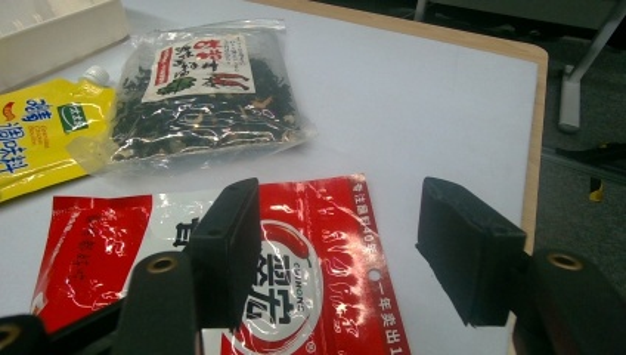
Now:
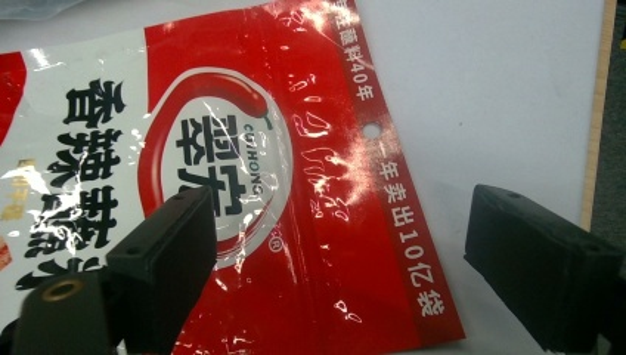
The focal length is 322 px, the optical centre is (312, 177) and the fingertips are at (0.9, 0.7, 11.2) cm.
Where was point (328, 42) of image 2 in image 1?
[349, 211]
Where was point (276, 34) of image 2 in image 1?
[316, 202]
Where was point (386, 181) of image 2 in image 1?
[382, 310]
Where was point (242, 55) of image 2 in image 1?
[294, 214]
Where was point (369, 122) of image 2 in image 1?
[373, 268]
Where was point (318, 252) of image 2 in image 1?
out of view
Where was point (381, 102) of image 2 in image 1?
[381, 256]
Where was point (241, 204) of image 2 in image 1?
[289, 317]
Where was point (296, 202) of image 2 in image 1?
[325, 320]
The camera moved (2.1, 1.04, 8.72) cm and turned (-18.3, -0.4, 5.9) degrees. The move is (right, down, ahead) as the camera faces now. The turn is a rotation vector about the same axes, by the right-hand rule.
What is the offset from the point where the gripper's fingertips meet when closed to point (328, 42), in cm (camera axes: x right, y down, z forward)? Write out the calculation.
Match in image 1: (349, 211)
Lens distortion: small
Without the rotation = (349, 211) rotated by (18.3, 0.4, -5.9) degrees = (350, 103)
Shift in y = 103 − 42 = 61 px
Pixels from centre = 103 − 177 = -74 px
Depth = (focal length × move down − pixels from centre × move ahead) / shift = (322 × 1.04 − (-74) × 8.72) / 61 = (334.88 − (-645.28)) / 61 = 980.16 / 61 = 16.1 cm
Right of the camera = (x − centre x) × depth / focal length = (328 − 312) × 16.1 / 322 = 0.8 cm
Down from the camera = (y − centre y) × depth / focal length = (42 − 177) × 16.1 / 322 = -6.8 cm
From the fingertips = (right, down, depth) − fingertips = (0.8, -6.8, 16.1) − (0.9, 0.7, 11.2) = (-0.1, -7.5, 4.9) cm
Would the fingertips close on that exact spot? no
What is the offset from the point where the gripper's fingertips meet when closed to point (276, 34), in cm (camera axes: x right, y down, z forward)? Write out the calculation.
Match in image 1: (316, 202)
Lens distortion: small
Without the rotation = (316, 202) rotated by (18.3, 0.4, -5.9) degrees = (316, 97)
Shift in y = 97 − 34 = 63 px
Pixels from centre = 97 − 177 = -80 px
Depth = (focal length × move down − pixels from centre × move ahead) / shift = (322 × 1.04 − (-80) × 8.72) / 63 = (334.88 − (-697.6)) / 63 = 1032.48 / 63 = 16.4 cm
Right of the camera = (x − centre x) × depth / focal length = (276 − 312) × 16.4 / 322 = -1.8 cm
Down from the camera = (y − centre y) × depth / focal length = (34 − 177) × 16.4 / 322 = -7.3 cm
From the fingertips = (right, down, depth) − fingertips = (-1.8, -7.3, 16.4) − (0.9, 0.7, 11.2) = (-2.7, -8.0, 5.2) cm
Would the fingertips close on that exact spot? no
